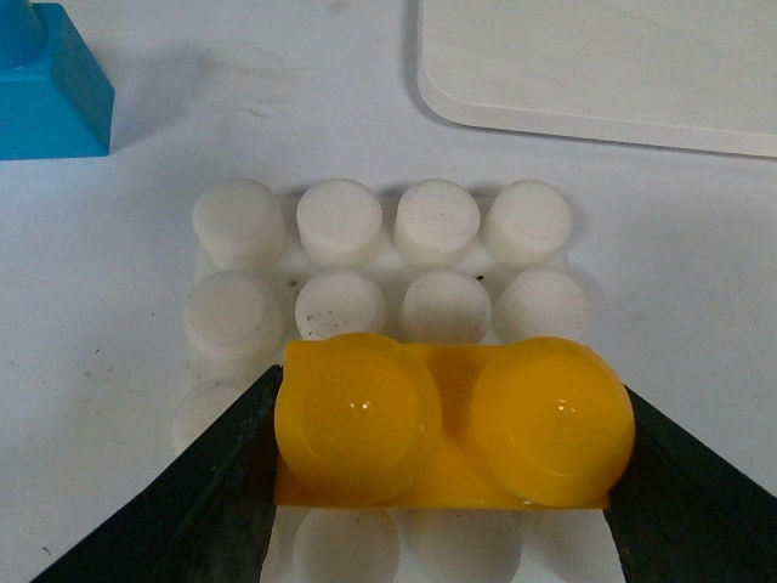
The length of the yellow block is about 5.7 cm.
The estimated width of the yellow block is 2.8 cm.
